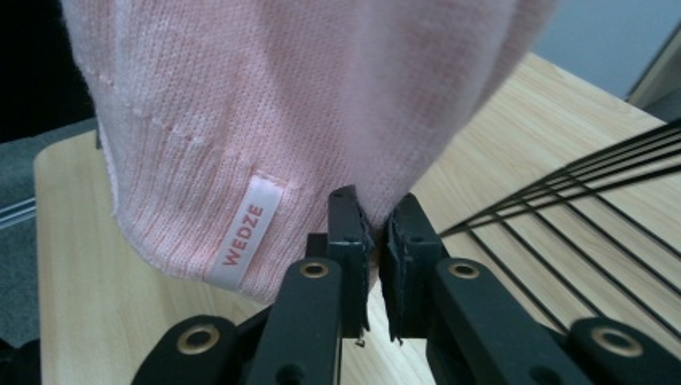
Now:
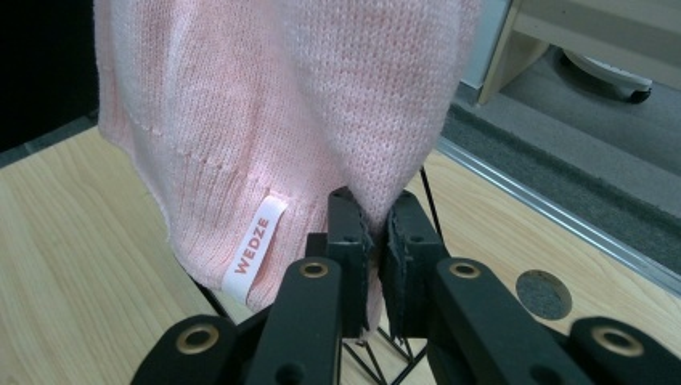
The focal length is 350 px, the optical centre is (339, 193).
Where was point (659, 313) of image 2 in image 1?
out of view
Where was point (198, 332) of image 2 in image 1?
on the gripper
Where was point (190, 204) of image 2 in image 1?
moved
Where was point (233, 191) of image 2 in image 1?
moved
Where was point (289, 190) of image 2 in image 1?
moved
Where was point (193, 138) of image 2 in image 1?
moved
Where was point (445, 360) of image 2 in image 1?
on the gripper
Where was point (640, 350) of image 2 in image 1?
on the gripper
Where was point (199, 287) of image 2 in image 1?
hidden
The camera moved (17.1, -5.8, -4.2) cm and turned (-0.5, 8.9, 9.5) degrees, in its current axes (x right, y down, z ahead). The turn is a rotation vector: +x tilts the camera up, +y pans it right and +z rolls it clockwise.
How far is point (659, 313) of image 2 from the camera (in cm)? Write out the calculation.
Same point in image 1: out of view, so can't triangulate
Depth by eye ≈ 31.4 cm
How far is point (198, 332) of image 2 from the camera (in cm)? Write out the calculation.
Same point in image 1: it moves with the camera, so can't triangulate
Depth by eye ≈ 5.9 cm
